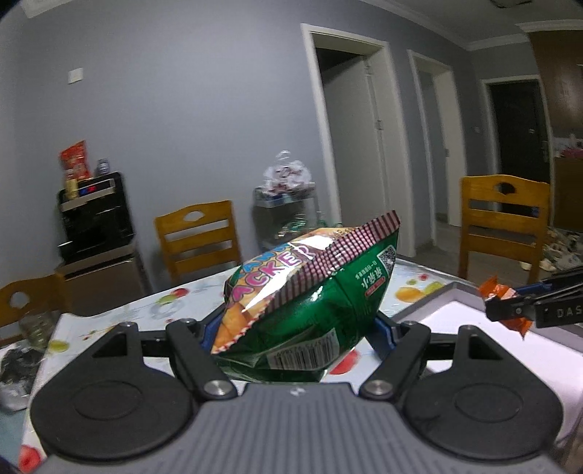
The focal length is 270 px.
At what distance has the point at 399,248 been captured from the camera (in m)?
2.549

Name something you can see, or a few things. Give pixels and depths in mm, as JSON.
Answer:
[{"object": "desk", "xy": [189, 298], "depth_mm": 583}, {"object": "green cracker bag", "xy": [309, 302], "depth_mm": 95}]

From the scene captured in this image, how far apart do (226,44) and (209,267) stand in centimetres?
139.0

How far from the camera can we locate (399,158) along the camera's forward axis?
222.8 centimetres

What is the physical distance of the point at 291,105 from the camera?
63.54 inches

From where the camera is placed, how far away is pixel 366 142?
2454mm

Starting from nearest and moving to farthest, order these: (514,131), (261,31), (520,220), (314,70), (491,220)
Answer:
(520,220)
(491,220)
(261,31)
(314,70)
(514,131)

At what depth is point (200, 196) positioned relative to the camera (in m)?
1.454

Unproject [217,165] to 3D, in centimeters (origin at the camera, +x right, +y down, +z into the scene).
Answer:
(-45.4, -44.1, 146.9)

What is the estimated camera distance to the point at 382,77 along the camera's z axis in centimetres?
205.1

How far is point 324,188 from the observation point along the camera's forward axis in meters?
1.837

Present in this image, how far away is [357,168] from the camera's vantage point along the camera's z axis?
8.699 feet

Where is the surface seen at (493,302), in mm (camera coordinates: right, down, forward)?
(218, 67, 234)

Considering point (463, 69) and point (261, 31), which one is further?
point (463, 69)

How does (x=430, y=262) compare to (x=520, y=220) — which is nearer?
(x=520, y=220)

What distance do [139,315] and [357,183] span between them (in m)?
2.519

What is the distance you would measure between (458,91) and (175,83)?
10.193 ft

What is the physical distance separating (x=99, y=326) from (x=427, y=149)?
9.091 feet
